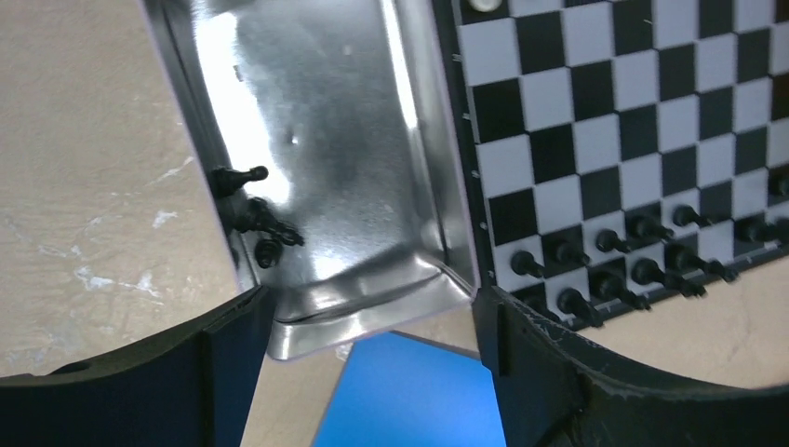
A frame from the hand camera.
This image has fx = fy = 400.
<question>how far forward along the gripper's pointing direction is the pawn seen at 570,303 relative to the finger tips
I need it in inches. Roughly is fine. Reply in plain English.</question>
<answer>The axial distance from the jaws to the pawn seen at 570,303 is 2 in.</answer>
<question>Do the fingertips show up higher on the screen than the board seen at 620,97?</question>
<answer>No.</answer>
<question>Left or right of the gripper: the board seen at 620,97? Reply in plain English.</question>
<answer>Relative to my fingers, the board is on my right.</answer>
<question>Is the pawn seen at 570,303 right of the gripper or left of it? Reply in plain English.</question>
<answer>Compared with the jaws, the pawn seen at 570,303 is off to the right.</answer>
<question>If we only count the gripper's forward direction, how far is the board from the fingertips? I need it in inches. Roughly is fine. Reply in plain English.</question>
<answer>In the gripper's forward direction, the gap from the tips to the board measures 6 in.</answer>
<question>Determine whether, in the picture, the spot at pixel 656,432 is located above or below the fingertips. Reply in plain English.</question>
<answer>The spot at pixel 656,432 appears below the fingertips in the picture.</answer>
